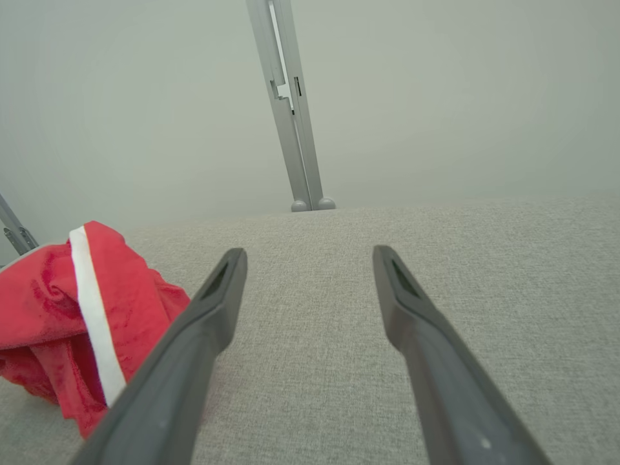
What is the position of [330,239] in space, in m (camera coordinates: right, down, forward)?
(0.023, 0.008, 0.346)

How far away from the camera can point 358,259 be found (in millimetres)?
304

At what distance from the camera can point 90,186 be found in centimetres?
86.7

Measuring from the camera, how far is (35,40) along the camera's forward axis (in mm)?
666

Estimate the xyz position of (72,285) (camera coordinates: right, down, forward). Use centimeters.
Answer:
(-14.2, 3.2, 18.3)

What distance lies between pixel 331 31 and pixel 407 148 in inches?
10.11

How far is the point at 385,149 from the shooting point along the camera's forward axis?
649mm

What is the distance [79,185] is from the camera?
871 millimetres

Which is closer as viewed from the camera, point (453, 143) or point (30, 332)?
point (30, 332)

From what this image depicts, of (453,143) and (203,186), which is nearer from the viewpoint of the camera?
(453,143)

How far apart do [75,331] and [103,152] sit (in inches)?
30.51

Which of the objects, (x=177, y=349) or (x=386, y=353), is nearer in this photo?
(x=177, y=349)

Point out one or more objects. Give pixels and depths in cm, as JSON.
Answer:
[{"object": "garment", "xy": [46, 316], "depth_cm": 17.8}]

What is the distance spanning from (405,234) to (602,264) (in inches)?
6.09

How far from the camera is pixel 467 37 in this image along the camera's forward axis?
1.709ft

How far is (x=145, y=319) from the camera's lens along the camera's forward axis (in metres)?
0.183

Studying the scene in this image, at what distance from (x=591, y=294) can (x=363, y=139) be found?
49.0 centimetres

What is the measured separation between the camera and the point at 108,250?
198 millimetres
